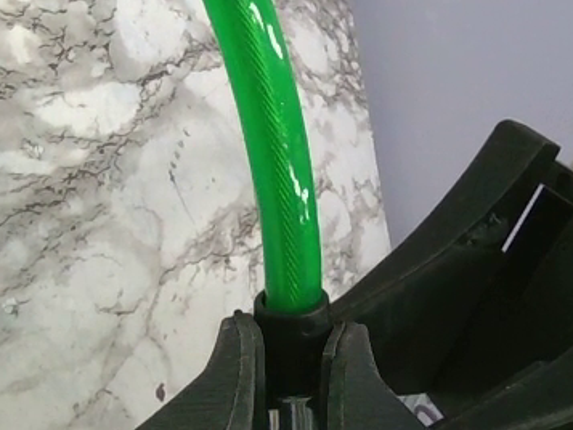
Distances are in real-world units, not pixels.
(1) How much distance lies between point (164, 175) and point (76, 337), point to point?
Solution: 0.11 metres
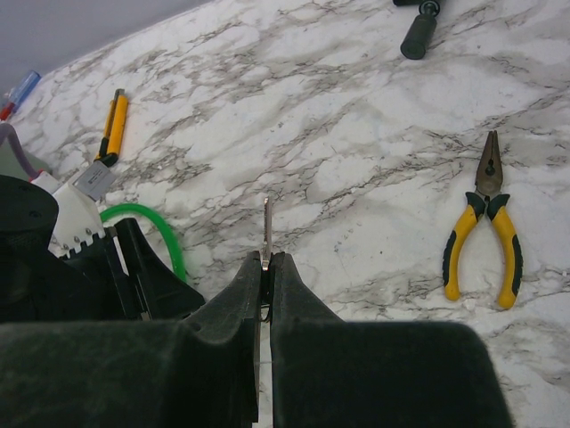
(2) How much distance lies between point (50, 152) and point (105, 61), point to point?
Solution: 0.20 metres
